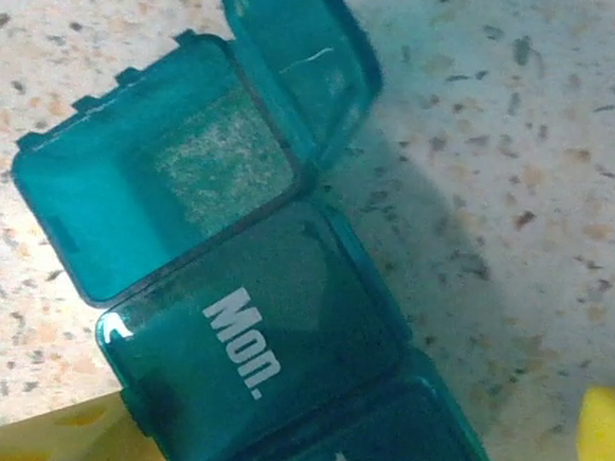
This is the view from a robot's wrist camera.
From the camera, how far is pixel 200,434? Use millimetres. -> About 88 millimetres.
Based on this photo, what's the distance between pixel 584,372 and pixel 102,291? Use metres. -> About 0.081 metres.
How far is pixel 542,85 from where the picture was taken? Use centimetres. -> About 9.4 centimetres.
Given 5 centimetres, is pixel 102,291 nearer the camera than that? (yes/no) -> No.
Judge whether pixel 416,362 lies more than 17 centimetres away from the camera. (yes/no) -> No.
